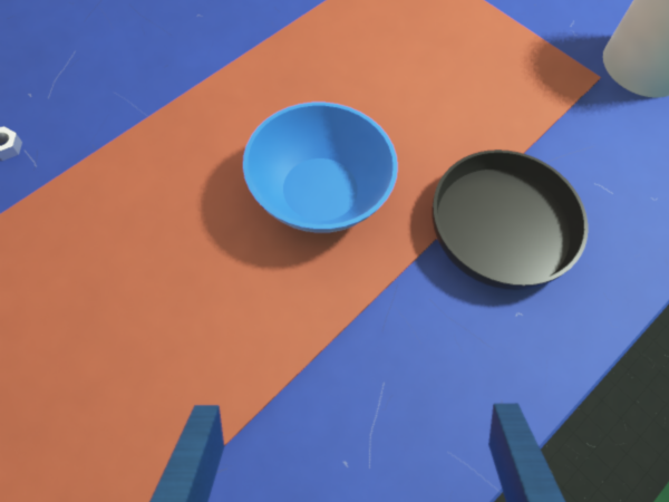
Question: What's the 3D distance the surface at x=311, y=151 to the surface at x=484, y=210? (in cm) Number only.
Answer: 13

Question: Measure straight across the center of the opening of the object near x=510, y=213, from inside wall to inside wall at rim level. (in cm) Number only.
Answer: 10

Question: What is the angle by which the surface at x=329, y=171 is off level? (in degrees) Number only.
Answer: 0

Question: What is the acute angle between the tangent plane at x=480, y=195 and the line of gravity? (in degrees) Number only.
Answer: 90

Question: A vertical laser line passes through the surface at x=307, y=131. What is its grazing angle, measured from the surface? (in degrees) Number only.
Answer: 33

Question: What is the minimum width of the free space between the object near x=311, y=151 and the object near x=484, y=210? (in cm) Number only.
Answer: 3

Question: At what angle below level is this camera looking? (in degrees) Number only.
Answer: 63

